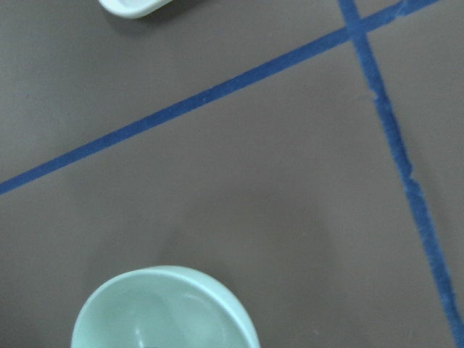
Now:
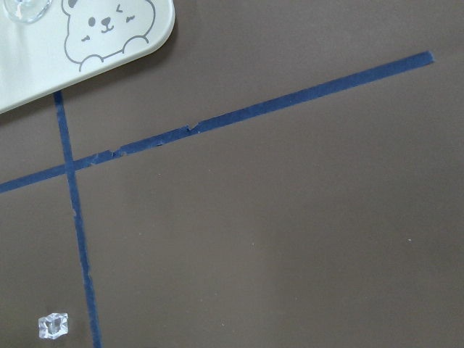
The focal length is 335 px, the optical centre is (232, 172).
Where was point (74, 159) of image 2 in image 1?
[362, 16]
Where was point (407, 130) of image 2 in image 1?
out of view
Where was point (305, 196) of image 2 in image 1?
out of view
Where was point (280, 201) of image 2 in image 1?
out of view
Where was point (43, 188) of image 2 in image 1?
[310, 70]
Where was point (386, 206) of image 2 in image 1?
out of view
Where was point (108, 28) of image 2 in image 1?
out of view
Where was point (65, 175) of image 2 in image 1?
[350, 42]
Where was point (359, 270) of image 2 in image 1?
out of view
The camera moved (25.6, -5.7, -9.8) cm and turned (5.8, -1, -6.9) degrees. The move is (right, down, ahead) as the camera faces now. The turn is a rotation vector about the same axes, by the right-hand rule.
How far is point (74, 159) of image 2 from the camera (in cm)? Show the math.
In image 1: (362, 16)
Lens distortion: small
With the camera's turn undone = (362, 16) rotated by (-5.8, 1, 6.9) degrees = (379, 71)
Shift in x = 379 − 74 = 305 px
Pixels from centre = 379 − 232 = 147 px
Depth = (focal length × move right − pixels from centre × move ahead) ÷ shift = (335 × 25.6 − 147 × (-9.8)) ÷ 305 = (8576 − (-1440.6)) ÷ 305 = 10016.6 ÷ 305 = 32.8 cm
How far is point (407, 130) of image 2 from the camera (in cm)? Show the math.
In image 1: out of view, so can't triangulate
Depth by eye ≈ 24.5 cm
